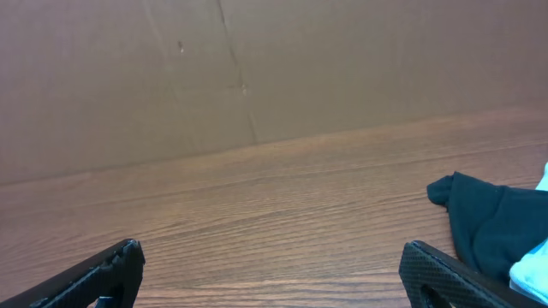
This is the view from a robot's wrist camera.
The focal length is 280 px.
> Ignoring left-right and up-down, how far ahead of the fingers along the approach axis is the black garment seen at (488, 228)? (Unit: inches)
5.6 in
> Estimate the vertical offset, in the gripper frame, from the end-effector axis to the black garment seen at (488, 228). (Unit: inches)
4.2 in down
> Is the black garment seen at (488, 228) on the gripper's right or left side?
right
